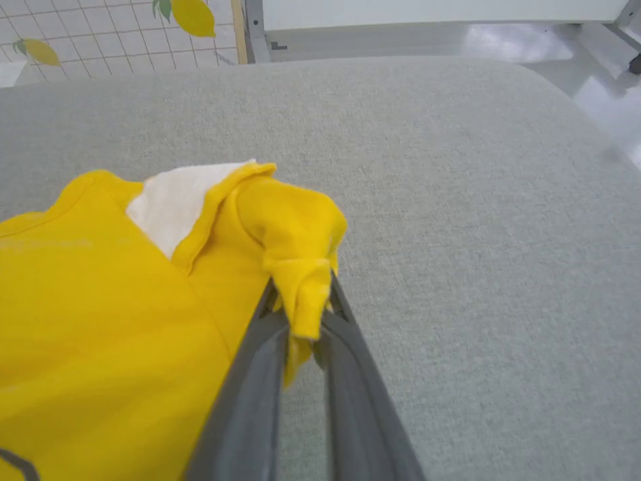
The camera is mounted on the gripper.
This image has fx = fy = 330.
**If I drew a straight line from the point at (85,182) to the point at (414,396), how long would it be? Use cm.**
20.8 centimeters

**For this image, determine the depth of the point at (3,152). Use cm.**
20.2 centimeters

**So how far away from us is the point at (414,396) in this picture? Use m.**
0.150 meters

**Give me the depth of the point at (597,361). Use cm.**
17.3 centimeters

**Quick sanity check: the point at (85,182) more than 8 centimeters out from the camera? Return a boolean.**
True

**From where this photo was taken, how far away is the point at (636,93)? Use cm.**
98.6 centimeters

